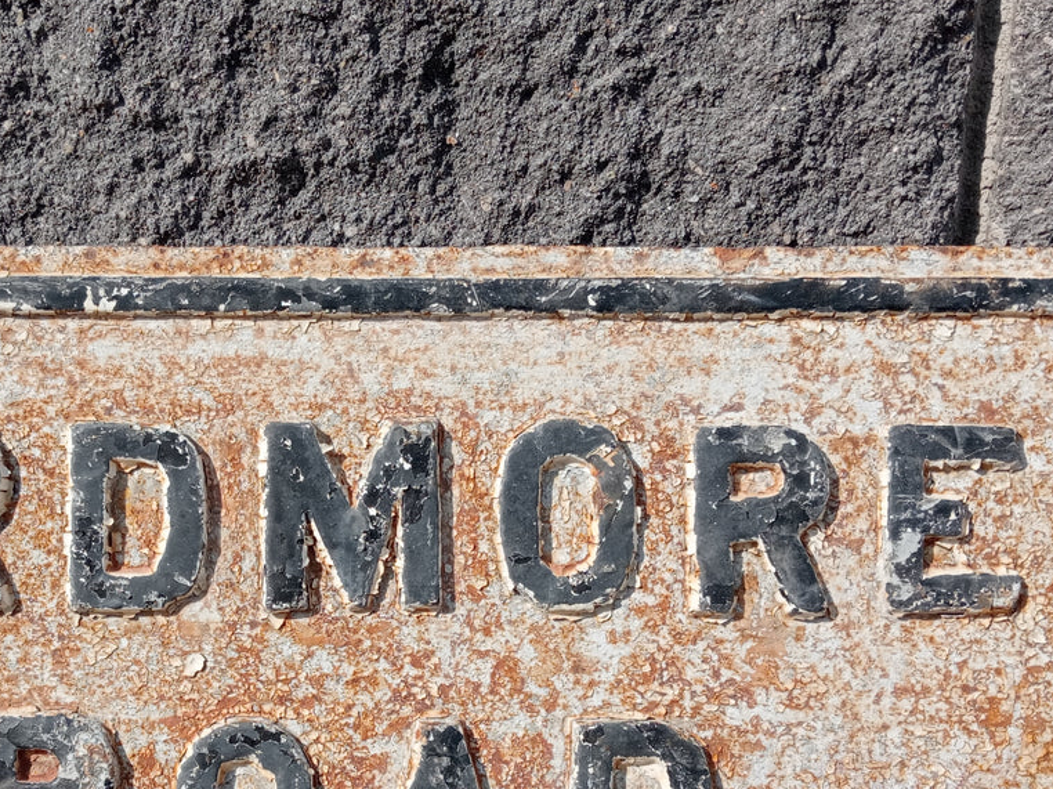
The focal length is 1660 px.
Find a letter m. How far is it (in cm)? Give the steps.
Location: (353, 524)
Edges: (267, 514), (438, 517)
Size in the image = sqrt((438 - 267)^2 + (517 - 514)^2) = 171 px
Physical size ≈ 7.2 cm
Depth = focal length * physical size / size in the image = 1660 * 7.2 / 171 = 69.9 cm
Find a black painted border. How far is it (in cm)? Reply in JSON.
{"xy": [304, 300], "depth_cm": 69.4}
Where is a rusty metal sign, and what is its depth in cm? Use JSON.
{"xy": [355, 668], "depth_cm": 69.9}
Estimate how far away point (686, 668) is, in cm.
69.8
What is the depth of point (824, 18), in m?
0.743
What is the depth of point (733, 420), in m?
0.697
